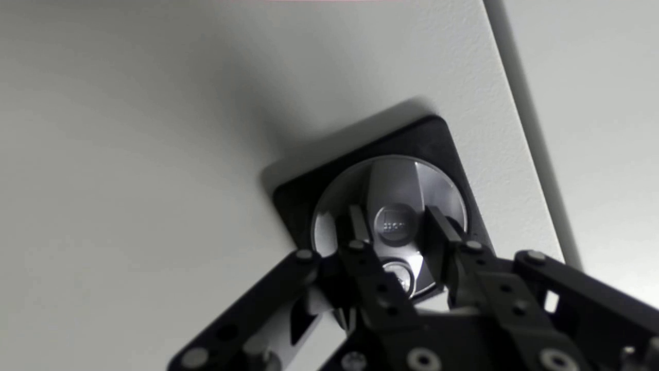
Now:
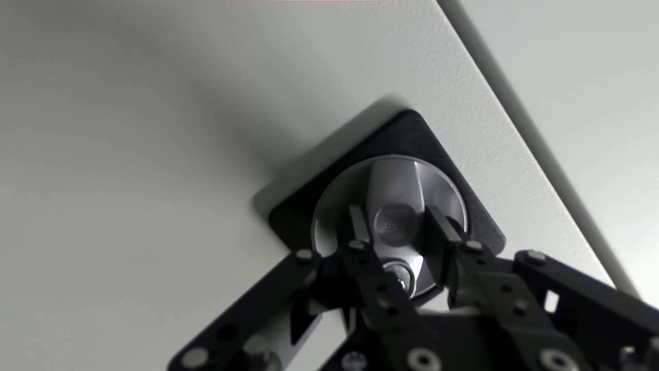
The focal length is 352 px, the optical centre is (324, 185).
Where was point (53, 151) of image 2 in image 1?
[62, 77]
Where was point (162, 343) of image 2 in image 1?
[134, 299]
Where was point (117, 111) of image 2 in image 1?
[141, 50]
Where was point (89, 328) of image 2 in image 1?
[60, 270]
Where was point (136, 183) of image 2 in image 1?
[144, 130]
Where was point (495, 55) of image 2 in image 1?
[529, 81]
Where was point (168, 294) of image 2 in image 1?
[151, 251]
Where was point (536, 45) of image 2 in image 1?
[569, 80]
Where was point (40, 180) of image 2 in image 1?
[42, 104]
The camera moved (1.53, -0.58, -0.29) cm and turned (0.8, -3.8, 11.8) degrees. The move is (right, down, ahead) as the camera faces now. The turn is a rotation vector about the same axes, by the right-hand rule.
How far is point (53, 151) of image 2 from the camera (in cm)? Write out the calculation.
Match in image 1: (62, 77)
Lens distortion: small
Without the rotation = (62, 77) rotated by (-0.8, 3.8, -11.8) degrees = (82, 138)
Parallax in x = 82 - 53 = 29 px
Pixels from centre = 82 - 324 = -242 px
Depth = (focal length · move right - pixels from centre · move ahead) / parallax = (352 · 1.53 - (-242) · (-0.29)) / 29 = (538.56 - 70.18) / 29 = 468.38 / 29 = 16.2 cm
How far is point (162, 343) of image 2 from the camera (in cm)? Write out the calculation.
Match in image 1: (134, 299)
Lens distortion: small
Without the rotation = (134, 299) rotated by (-0.8, 3.8, -11.8) degrees = (189, 334)
Parallax in x = 189 - 162 = 27 px
Pixels from centre = 189 - 324 = -135 px
Depth = (focal length · move right - pixels from centre · move ahead) / parallax = (352 · 1.53 - (-135) · (-0.29)) / 27 = (538.56 - 39.15) / 27 = 499.41 / 27 = 18.5 cm
